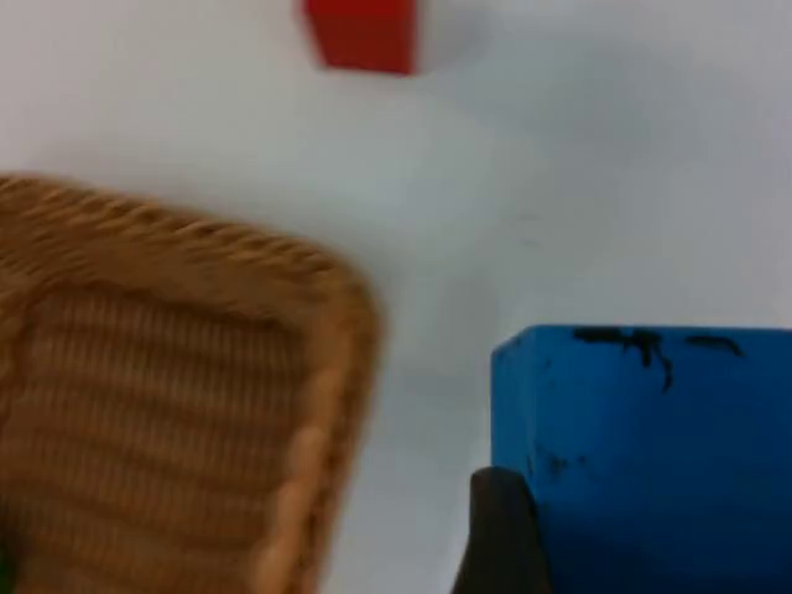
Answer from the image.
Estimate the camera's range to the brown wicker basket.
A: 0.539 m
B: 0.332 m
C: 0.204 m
B: 0.332 m
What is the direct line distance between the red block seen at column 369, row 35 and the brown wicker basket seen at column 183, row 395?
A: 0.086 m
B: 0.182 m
B: 0.182 m
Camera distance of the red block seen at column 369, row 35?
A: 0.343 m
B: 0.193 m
A: 0.343 m
